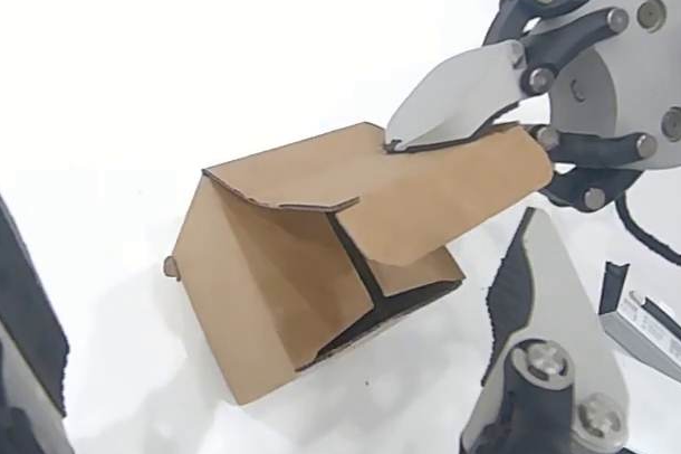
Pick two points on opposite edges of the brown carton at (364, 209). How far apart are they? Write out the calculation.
True size ≈ 14.1 cm
Edge pixels: (192, 305), (514, 126)
Size in pixels = sqrt((514 - 192)^2 + (305 - 126)^2) = 368 px
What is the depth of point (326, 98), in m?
0.341
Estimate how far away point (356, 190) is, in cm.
14.7
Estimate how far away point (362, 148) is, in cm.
17.7
